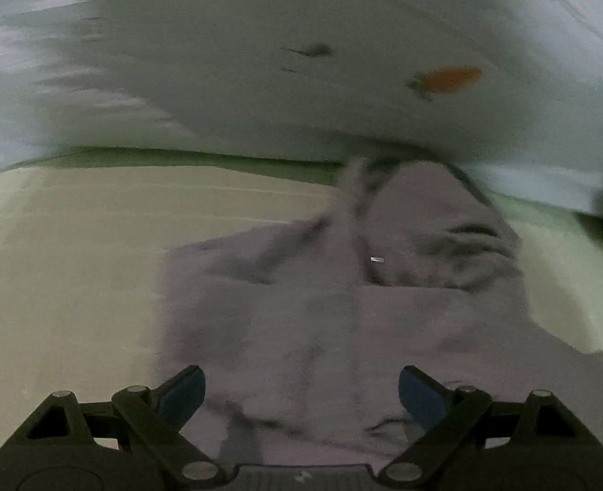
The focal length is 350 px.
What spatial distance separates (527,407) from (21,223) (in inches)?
15.58

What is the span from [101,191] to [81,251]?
0.271ft

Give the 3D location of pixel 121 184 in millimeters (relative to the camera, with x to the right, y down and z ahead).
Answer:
(-180, -66, 313)

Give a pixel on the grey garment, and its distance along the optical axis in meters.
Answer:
(349, 323), 0.223 meters

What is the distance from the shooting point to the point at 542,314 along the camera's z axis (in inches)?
11.52

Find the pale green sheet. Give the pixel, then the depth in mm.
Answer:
(49, 254), 240 mm

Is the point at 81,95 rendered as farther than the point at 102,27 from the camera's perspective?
Yes

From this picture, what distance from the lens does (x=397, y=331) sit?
0.224 meters

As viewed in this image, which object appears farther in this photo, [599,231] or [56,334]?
[599,231]

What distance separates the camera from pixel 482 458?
0.054 m

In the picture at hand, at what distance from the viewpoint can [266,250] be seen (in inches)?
10.49

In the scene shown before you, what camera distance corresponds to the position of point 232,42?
25.2 cm

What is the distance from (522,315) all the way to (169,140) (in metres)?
0.385

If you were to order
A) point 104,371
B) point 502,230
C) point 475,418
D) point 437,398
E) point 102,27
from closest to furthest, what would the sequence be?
point 475,418 → point 437,398 → point 104,371 → point 102,27 → point 502,230

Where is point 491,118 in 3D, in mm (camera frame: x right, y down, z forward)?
(206, -145, 323)

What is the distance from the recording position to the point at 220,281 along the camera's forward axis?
23.9 cm

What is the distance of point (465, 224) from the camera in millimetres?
295

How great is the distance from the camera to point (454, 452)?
6.0cm

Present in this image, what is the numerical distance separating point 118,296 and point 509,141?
435 mm
